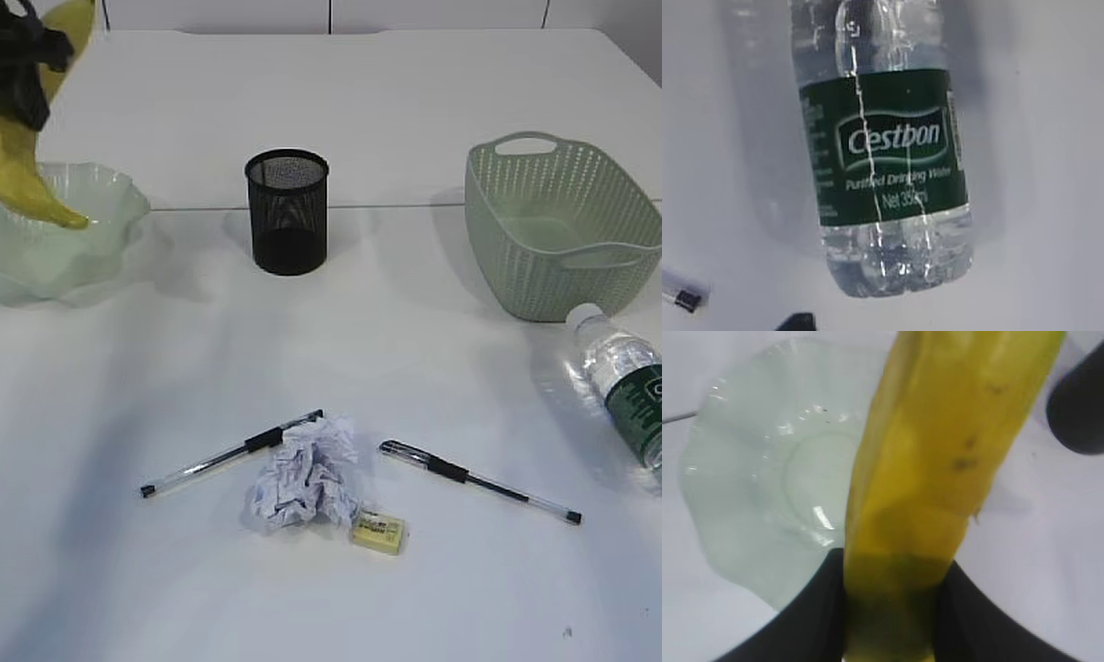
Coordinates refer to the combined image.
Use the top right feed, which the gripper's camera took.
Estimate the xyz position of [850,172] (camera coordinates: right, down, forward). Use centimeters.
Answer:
(-1.2, 0.3, 24.4)

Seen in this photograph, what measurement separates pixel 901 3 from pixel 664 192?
13.7cm

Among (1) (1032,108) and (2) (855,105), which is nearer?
(2) (855,105)

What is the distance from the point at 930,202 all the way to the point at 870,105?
0.042 meters

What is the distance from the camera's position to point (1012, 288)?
300 mm

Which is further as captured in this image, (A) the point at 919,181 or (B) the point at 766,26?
(B) the point at 766,26

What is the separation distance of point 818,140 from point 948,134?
0.049 meters

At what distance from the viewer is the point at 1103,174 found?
0.971 feet

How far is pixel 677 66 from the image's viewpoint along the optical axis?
301 mm

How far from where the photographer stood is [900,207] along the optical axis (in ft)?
0.792

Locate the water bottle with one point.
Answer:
[879, 138]

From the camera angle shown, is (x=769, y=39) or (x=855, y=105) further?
(x=769, y=39)

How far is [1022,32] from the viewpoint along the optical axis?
0.970ft

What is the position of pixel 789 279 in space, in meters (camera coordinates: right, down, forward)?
(-0.042, 0.052, 0.303)

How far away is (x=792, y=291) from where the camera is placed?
0.995 ft

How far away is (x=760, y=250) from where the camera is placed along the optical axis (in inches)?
11.92

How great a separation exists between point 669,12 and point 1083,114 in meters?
0.187

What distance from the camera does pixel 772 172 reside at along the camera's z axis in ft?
0.990
